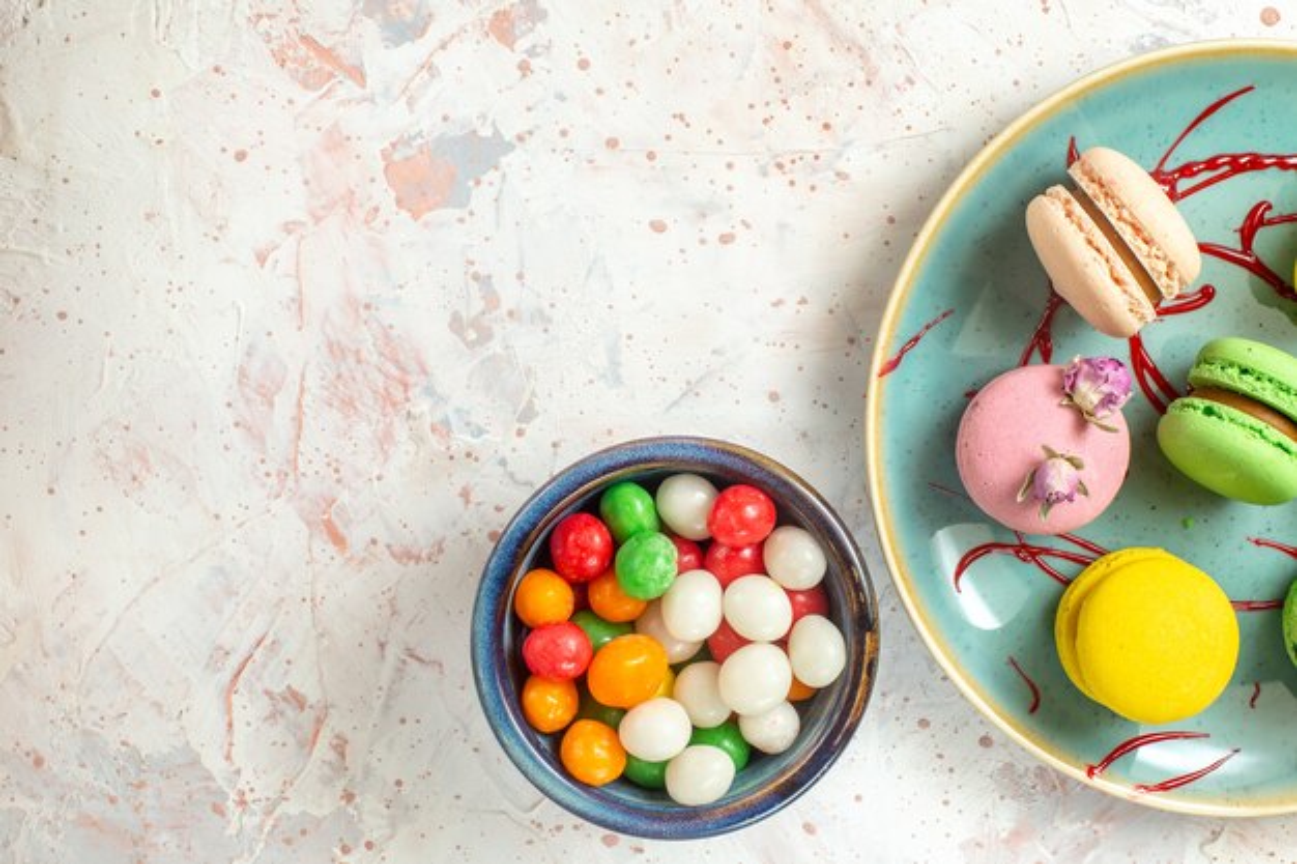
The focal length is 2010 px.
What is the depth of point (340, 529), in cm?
55.5
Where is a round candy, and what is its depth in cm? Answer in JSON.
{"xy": [626, 672], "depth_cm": 50.3}
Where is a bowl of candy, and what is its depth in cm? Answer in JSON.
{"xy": [676, 637], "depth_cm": 51.5}
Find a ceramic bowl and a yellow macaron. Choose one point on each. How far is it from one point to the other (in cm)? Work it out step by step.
Ceramic bowl: at (763, 769), depth ≈ 51.7 cm
Yellow macaron: at (1146, 635), depth ≈ 51.1 cm
Offset in the image plane ≈ 10.3 cm
Depth offset = 51.7 - 51.1 = 0.6 cm
Straight-line distance = √(offset in the image plane² + depth offset²) = √(10.3² + 0.6²) = 10.3 cm
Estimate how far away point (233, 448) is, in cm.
55.8
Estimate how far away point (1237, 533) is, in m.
0.528
